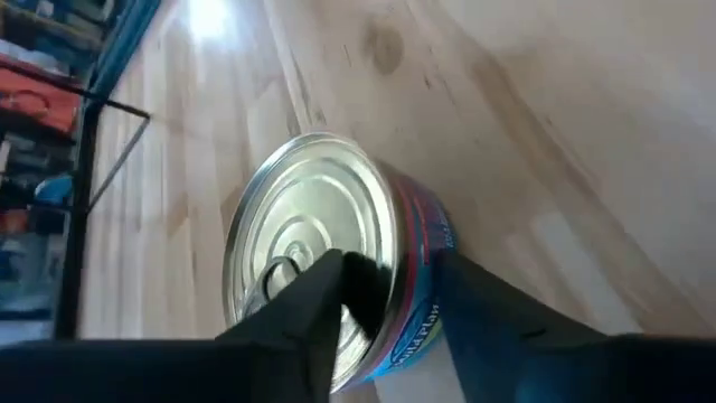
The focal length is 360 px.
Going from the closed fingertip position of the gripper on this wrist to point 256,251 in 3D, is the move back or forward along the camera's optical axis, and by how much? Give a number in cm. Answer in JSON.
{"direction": "forward", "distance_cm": 2.1}

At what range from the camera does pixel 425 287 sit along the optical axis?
0.332ft

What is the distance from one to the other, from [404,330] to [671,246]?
0.068 metres

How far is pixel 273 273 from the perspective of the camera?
0.118m

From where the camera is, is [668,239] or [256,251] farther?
[256,251]

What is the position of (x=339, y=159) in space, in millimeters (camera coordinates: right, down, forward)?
(-6, -14, 112)

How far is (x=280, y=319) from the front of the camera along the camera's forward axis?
2.50 inches

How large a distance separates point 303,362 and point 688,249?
0.091 metres

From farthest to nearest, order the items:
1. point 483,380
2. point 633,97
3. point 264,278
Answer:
point 264,278 → point 633,97 → point 483,380

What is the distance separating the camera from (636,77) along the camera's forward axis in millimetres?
96

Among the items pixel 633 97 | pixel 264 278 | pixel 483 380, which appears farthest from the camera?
pixel 264 278

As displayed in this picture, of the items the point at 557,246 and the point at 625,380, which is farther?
the point at 557,246

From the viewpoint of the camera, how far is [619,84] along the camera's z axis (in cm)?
9.9

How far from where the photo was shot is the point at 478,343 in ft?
0.248

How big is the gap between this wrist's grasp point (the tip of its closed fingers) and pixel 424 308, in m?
0.015

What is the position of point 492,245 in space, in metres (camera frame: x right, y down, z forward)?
(0.042, 0.013, 0.116)

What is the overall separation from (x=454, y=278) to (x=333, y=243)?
0.121 ft

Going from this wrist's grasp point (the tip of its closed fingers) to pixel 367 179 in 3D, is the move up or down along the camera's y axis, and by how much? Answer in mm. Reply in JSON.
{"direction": "up", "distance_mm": 26}

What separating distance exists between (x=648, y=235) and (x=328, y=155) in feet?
0.292

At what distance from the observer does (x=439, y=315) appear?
109 mm

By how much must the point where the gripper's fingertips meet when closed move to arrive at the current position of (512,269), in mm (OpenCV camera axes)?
(36, 1, 1)

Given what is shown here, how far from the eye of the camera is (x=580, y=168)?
102 millimetres

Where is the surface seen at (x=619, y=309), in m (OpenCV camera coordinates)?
(0.065, 0.026, 0.091)

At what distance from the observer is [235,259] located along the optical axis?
0.139 m

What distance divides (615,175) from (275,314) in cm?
9.3

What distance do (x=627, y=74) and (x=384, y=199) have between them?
0.075 metres

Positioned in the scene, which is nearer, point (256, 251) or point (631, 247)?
point (631, 247)
